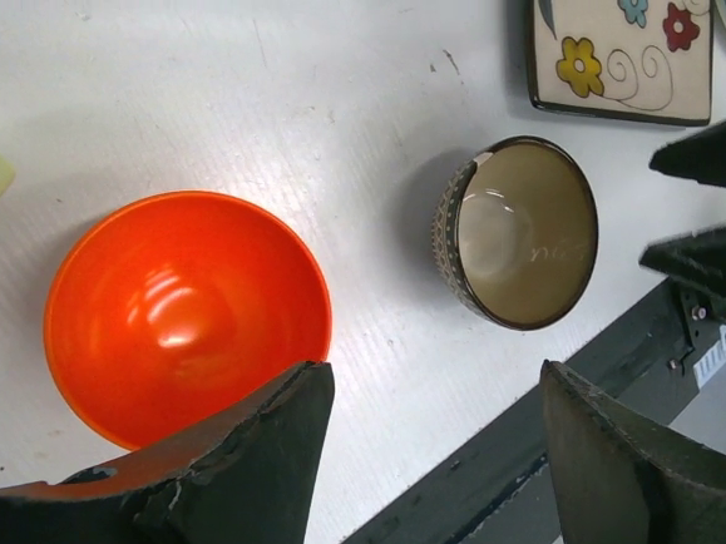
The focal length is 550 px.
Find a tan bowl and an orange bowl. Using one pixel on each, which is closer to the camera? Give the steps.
Tan bowl: pixel (517, 207), depth: about 36.1 cm
Orange bowl: pixel (188, 303), depth: about 25.3 cm
Depths: 25.3 < 36.1
Closer: orange bowl
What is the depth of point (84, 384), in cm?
20.6
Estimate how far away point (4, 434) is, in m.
0.24
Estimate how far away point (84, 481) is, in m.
0.07
